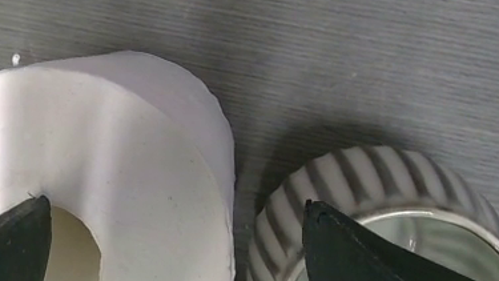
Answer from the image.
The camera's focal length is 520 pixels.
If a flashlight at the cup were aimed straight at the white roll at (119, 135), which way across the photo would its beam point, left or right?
left
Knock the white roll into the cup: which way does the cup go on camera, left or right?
right
